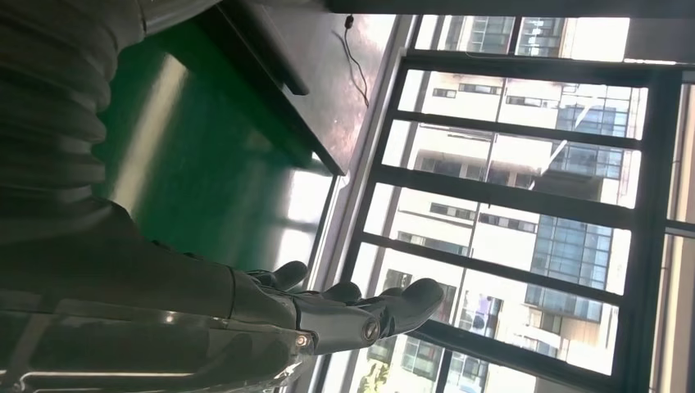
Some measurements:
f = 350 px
- sensor-to-spot at x=123, y=76 distance (centimeters): 35
